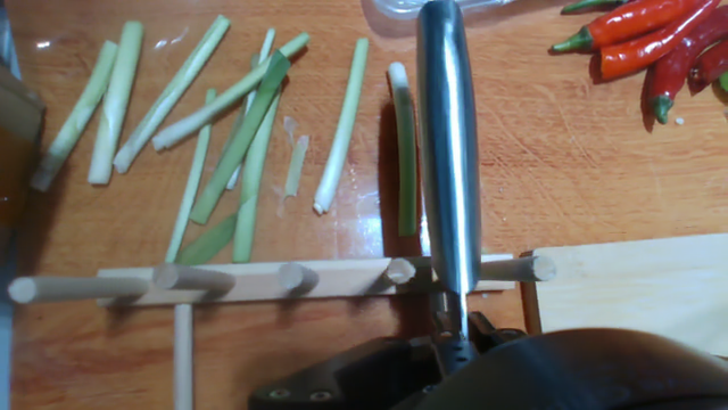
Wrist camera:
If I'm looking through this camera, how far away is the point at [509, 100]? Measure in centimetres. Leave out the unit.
30

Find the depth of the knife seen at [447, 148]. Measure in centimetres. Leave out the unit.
18

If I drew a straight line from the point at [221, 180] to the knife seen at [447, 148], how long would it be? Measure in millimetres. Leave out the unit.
151

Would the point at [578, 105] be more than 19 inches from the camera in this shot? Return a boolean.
false

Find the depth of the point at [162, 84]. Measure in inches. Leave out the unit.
11

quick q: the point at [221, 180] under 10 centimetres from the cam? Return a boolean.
false

